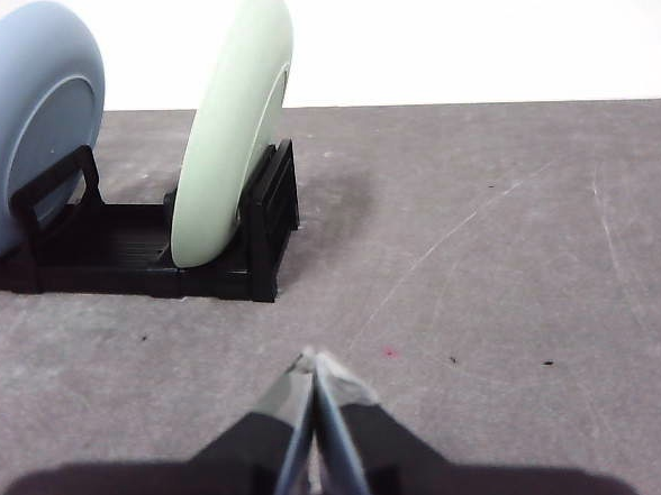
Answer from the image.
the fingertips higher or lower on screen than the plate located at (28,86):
lower
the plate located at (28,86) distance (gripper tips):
28.5 cm
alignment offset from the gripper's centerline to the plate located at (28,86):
17.5 cm left, 6.3 cm up
